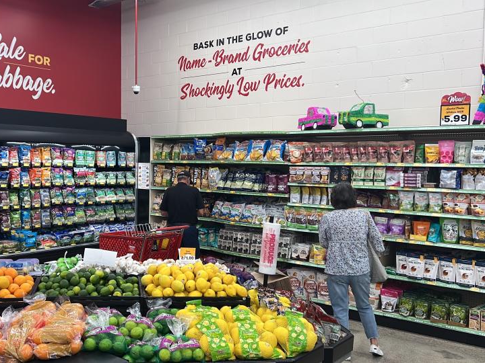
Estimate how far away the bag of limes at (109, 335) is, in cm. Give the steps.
Endpoints: (107, 308), (107, 353)
Real span ≈ 21.6 cm
Span in the image = 353 − 308 = 45 px
Focal length ≈ 500 px
Distance = focal length × real span ÷ span in the image = 500 × 21.6 ÷ 45 = 240.0 cm
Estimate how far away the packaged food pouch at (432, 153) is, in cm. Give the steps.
Endpoints: (432, 143), (432, 163)
Real span ≈ 20.4 cm
Span in the image = 163 − 143 = 20 px
Distance = focal length × real span ÷ span in the image = 500 × 20.4 ÷ 20 = 510.0 cm
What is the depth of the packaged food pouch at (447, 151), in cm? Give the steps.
Endpoints: (446, 140), (446, 163)
Real span ≈ 23.2 cm
Span in the image = 163 − 140 = 23 px
Distance = focal length × real span ÷ span in the image = 500 × 23.2 ÷ 23 = 504.3 cm
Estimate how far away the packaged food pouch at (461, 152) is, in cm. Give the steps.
Endpoints: (462, 141), (462, 163)
Real span ≈ 22.1 cm
Span in the image = 163 − 141 = 22 px
Distance = focal length × real span ÷ span in the image = 500 × 22.1 ÷ 22 = 502.3 cm
